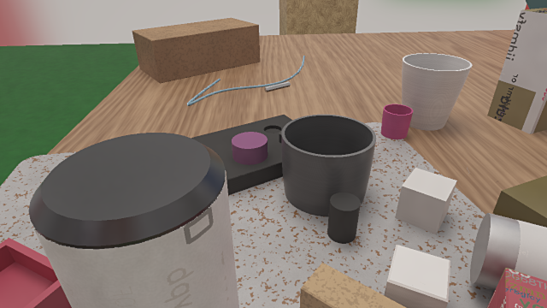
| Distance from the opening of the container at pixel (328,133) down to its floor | 2 in |
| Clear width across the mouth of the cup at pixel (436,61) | 3 in |
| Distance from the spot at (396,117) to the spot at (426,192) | 6 in |
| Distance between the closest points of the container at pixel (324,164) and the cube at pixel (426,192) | 1 in |
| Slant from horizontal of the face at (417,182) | 0 degrees |
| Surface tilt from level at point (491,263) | 67 degrees |
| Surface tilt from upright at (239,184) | 0 degrees |
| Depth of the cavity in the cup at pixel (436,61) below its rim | 3 in |
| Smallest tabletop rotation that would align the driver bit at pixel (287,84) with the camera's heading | 57 degrees |
